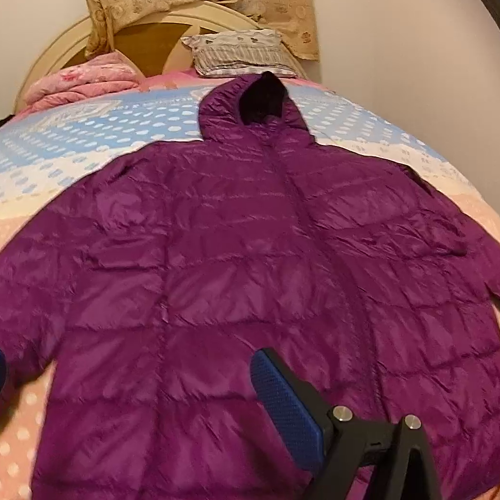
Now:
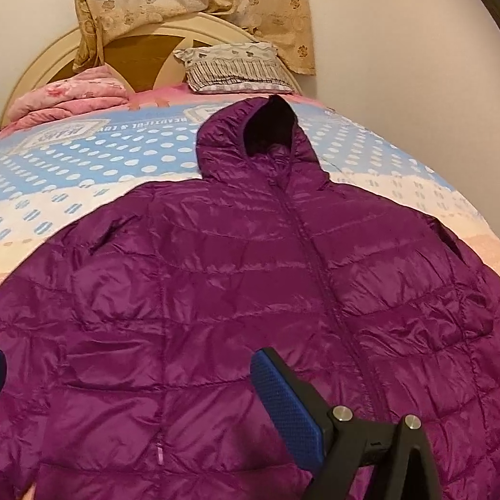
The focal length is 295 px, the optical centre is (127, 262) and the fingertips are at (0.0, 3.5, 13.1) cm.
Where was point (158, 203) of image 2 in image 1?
[163, 153]
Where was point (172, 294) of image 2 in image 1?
[173, 211]
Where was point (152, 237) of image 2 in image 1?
[158, 173]
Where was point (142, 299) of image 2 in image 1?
[149, 215]
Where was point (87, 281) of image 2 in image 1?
[104, 207]
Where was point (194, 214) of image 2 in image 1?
[193, 161]
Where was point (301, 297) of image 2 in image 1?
[285, 221]
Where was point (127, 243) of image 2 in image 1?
[138, 176]
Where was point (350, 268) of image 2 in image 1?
[324, 197]
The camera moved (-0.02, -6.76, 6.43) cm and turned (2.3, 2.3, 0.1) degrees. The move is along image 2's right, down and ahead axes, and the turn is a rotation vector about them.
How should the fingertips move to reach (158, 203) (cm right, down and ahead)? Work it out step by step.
In image 1: (163, 153)
Lens distortion: too large to triangulate
Estimated depth ~ 33.5 cm
Right of the camera ~ 3.6 cm
Down from the camera ~ -6.9 cm
Offset = (right, down, depth) - fingertips = (3.6, -6.9, 33.5) - (0.0, 3.5, 13.1) = (3.6, -10.4, 20.4) cm
If I closed now, would that point be between the fingertips? no
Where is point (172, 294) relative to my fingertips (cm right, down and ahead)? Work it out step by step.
In image 1: (173, 211)
Lens distortion: small
With the camera's turn undone = (173, 211) rotated by (-2.3, -2.3, -0.1) degrees = (161, 223)
Parallax in y = 223 - 294 = -71 px
Pixels from centre = 223 - 262 = -39 px
Depth = (focal length * move down - pixels from centre * move ahead) / parallax = (295 * (-6.76) - (-39) * 6.43) / (-71) = (-1994.2 - (-250.77)) / (-71) = -1743.43 / (-71) = 24.6 cm
Right of the camera = (x - centre x) * depth / focal length = (172 - 127) * 24.6 / 295 = 3.8 cm
Down from the camera = (y - centre y) * depth / focal length = (294 - 262) * 24.6 / 295 = 2.7 cm
Offset = (right, down, depth) - fingertips = (3.8, 2.7, 24.6) - (0.0, 3.5, 13.1) = (3.8, -0.8, 11.5) cm
If I closed now, would that point be between the fingertips? no
